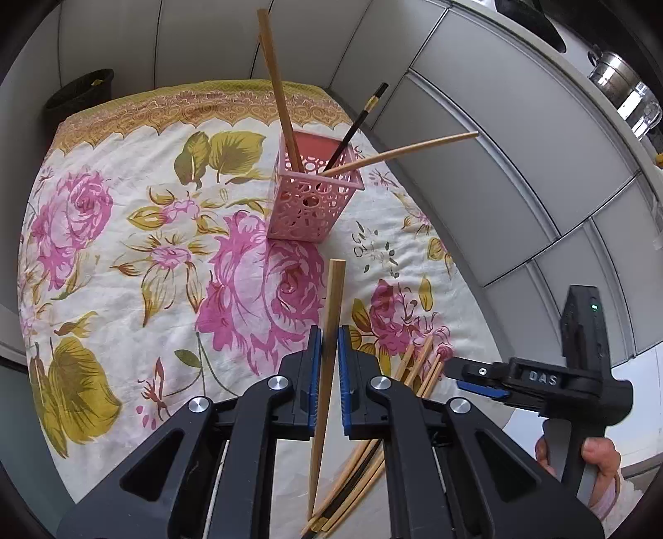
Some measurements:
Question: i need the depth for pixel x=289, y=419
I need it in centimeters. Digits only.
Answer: 6.6

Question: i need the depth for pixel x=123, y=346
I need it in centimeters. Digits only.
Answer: 16.8

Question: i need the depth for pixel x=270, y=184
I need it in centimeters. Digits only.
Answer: 30.3

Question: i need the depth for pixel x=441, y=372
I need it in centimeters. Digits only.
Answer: 27.3

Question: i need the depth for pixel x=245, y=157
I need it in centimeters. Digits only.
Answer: 31.7

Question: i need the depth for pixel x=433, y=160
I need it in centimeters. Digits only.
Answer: 74.2

